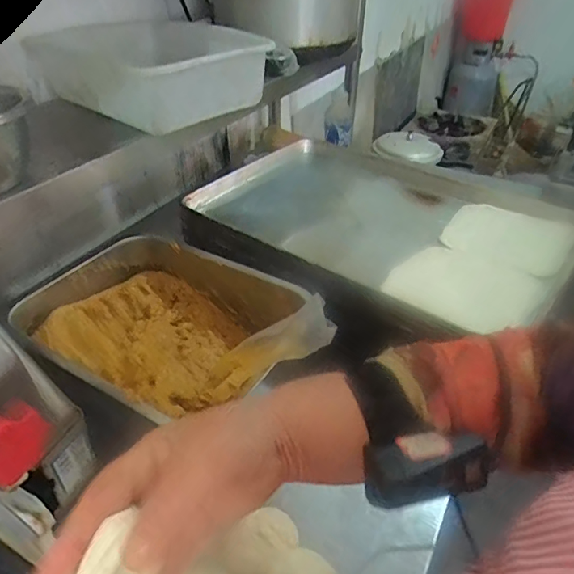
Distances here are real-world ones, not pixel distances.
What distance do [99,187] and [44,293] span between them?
42.6 centimetres

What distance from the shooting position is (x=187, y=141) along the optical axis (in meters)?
1.191

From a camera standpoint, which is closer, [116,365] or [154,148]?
[116,365]

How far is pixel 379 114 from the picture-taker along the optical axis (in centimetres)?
230.0

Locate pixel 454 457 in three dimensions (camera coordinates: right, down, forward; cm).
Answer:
(9.2, 9.3, 25.8)

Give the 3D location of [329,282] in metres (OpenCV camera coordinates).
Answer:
(0.060, -0.006, 0.664)

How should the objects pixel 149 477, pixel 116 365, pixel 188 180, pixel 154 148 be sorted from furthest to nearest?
pixel 188 180, pixel 154 148, pixel 116 365, pixel 149 477

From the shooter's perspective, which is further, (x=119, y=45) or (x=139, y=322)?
(x=119, y=45)

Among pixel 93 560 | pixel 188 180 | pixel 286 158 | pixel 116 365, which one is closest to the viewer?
pixel 93 560

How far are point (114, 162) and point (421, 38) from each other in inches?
77.41

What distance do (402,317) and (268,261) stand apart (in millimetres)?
225

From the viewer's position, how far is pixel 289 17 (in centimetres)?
93.4

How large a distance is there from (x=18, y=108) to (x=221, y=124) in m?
0.763

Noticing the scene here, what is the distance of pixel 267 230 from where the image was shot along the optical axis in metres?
0.932

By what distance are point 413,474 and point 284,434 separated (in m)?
0.074

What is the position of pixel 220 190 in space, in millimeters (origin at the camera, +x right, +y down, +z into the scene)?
(-127, -184, 899)

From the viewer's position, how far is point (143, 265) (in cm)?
75.9

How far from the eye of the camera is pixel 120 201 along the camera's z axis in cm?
107.2

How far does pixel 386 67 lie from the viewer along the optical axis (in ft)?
7.450

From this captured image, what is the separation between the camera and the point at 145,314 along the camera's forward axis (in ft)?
2.256

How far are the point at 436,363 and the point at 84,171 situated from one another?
895 millimetres

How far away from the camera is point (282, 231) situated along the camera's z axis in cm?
92.0

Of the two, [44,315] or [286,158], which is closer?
[44,315]
